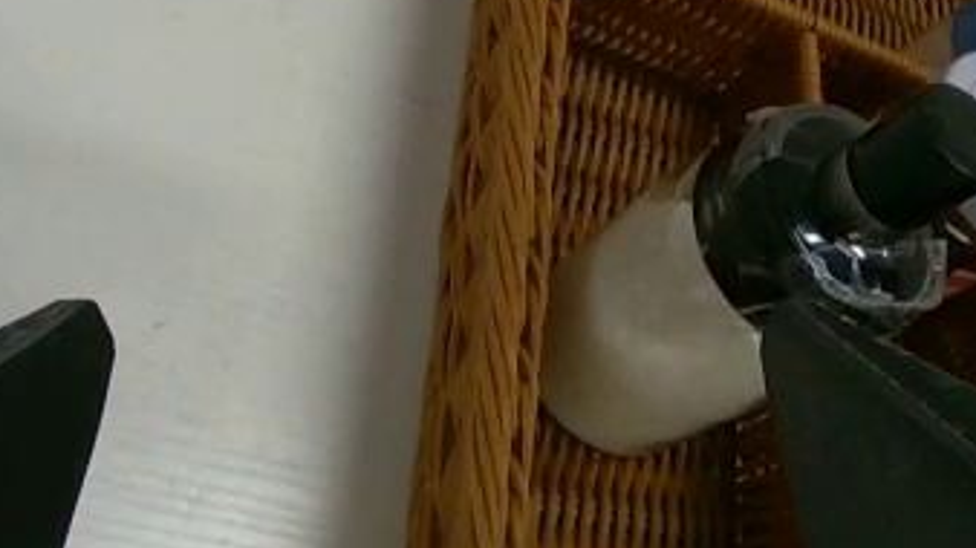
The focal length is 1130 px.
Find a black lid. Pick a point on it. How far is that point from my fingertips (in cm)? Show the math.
Where the fingertips would meet: at (431, 329), depth ≈ 14.9 cm
Black lid: at (934, 151), depth ≈ 22.9 cm
Ahead = object depth - fingertip depth = 22.9 - 14.9 = 8.0 cm
Right of the fingertips ≈ 10.0 cm
Down from the fingertips ≈ -2.7 cm
Straight-line distance = √(ahead² + right² + down²) = √(8.0² + 10.0² + (-2.7)²) = 13.1 cm
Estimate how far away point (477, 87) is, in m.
0.356
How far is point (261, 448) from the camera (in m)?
0.296
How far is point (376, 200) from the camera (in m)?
0.343
